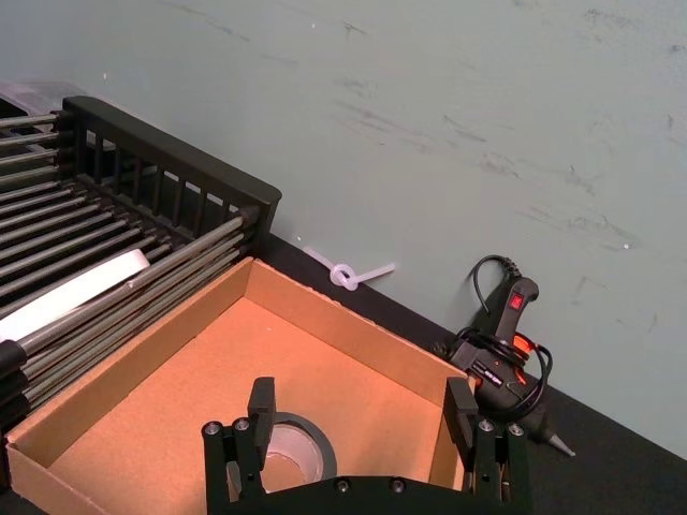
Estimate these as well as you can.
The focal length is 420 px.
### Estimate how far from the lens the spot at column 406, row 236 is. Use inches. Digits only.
15.8

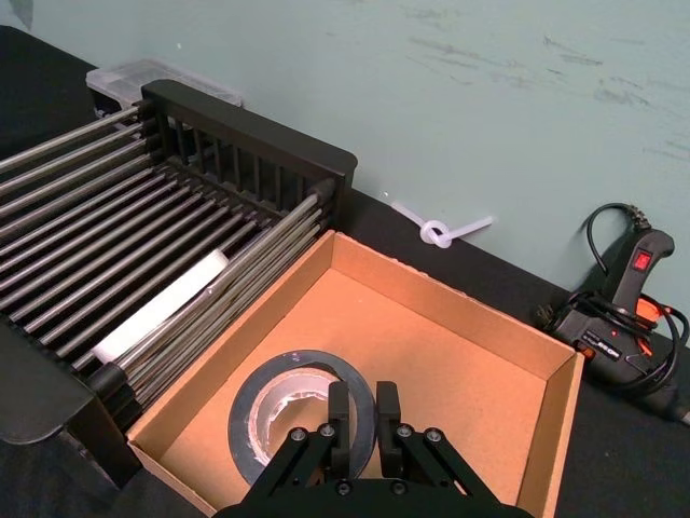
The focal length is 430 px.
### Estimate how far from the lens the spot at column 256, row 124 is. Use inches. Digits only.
13.6

